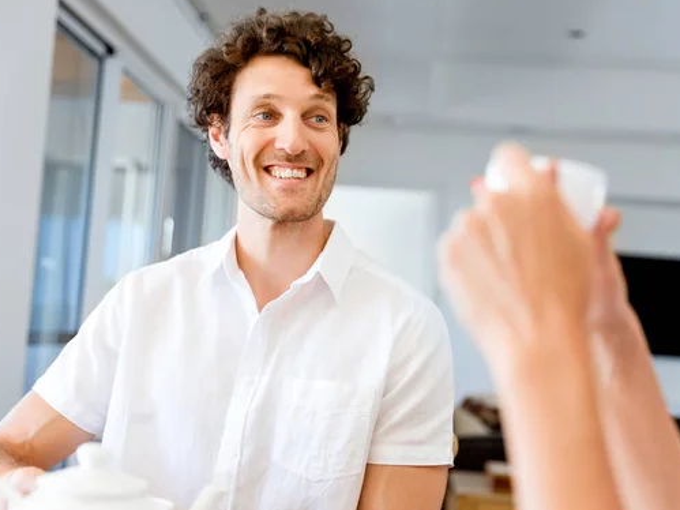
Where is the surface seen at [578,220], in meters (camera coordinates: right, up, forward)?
(0.18, 0.03, 0.64)

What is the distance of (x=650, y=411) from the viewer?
81 cm

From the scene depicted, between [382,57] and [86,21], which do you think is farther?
[382,57]

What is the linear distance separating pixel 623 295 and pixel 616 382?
84mm

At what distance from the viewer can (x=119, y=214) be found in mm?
3952

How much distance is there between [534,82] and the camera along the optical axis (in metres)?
5.75

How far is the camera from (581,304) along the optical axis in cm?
56

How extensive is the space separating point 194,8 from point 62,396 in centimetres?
360

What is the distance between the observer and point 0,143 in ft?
7.88

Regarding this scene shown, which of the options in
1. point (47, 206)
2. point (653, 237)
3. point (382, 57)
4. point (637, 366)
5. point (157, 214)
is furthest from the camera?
point (653, 237)

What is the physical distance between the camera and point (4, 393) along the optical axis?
100 inches

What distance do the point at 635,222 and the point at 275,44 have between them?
219 inches

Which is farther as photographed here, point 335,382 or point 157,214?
point 157,214

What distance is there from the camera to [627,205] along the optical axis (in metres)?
6.47

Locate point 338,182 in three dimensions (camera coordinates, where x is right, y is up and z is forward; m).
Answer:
(-0.01, 0.57, 6.67)

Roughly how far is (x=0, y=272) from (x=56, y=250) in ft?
2.56

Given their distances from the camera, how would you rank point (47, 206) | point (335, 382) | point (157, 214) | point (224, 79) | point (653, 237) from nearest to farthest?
point (335, 382) → point (224, 79) → point (47, 206) → point (157, 214) → point (653, 237)

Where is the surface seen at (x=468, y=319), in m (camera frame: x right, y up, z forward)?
(0.09, -0.04, 0.59)

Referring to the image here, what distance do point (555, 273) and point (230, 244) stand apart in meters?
0.90

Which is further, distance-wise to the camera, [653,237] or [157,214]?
[653,237]

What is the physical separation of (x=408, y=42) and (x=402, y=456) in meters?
4.01

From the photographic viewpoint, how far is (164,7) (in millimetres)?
3992

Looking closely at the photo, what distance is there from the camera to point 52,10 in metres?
2.67
